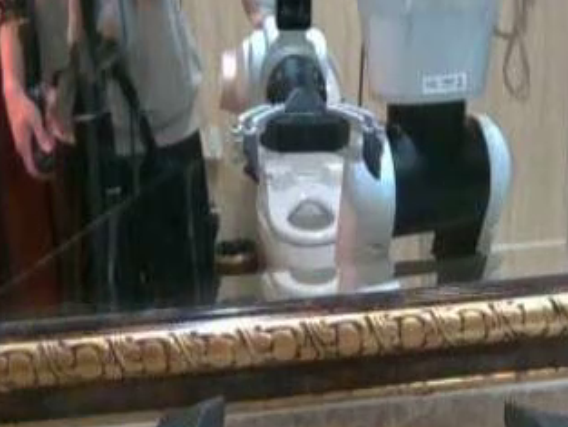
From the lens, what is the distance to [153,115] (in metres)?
1.340

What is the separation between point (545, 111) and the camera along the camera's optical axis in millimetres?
2596

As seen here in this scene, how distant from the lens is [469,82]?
2.651 ft

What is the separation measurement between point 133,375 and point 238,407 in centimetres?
6.5

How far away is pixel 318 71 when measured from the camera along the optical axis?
590 millimetres

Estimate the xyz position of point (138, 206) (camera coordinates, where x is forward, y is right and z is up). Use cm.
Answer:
(138.2, -32.8, 1.3)

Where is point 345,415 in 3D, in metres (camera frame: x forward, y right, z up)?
(0.368, 0.040, -0.095)

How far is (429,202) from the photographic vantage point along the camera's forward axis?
0.833 meters

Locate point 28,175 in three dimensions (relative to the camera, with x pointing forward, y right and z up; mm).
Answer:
(1533, -636, 72)

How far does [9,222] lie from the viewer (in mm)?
1632

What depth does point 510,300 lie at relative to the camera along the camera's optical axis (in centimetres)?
34.5

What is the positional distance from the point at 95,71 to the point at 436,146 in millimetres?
799

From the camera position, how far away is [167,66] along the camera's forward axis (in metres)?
1.323

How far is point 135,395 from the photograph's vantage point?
0.367m

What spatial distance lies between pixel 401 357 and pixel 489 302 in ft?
0.192

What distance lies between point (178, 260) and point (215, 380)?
1096mm
